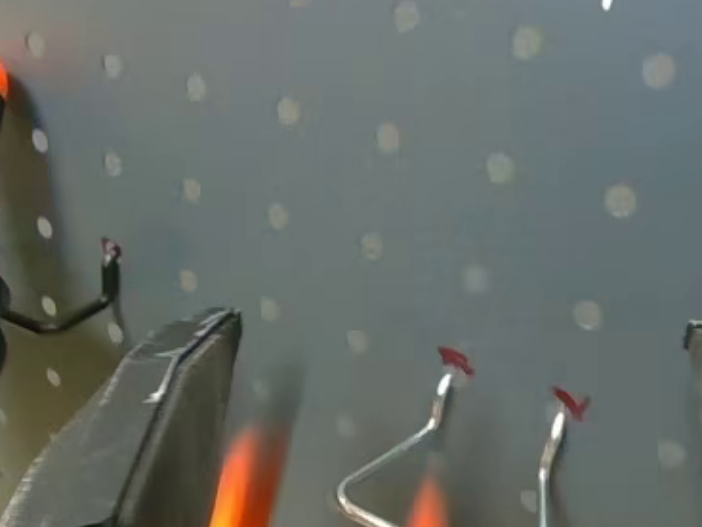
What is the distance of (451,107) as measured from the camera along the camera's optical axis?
151 mm

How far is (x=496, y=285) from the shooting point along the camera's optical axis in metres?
0.156

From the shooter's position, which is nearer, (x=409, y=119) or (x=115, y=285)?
(x=409, y=119)

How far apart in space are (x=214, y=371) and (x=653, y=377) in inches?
3.46

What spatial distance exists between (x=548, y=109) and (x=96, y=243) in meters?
0.127

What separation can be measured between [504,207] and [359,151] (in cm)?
3.4

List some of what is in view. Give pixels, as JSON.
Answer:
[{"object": "wire hook", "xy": [460, 482]}]

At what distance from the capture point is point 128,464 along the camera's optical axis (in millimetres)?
82

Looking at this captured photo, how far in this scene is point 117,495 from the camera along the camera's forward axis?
78 millimetres

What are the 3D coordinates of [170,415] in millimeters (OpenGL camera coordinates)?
(-22, -18, -91)

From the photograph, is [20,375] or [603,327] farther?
[20,375]

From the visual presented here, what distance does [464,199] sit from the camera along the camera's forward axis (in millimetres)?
155

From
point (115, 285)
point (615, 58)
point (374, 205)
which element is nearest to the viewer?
point (615, 58)

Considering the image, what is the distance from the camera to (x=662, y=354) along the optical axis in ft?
0.471

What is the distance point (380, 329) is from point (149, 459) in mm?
94

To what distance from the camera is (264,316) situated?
0.617 ft

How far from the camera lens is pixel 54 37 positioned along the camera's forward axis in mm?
193

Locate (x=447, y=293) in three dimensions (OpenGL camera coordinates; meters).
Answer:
(0.021, -0.007, -0.162)
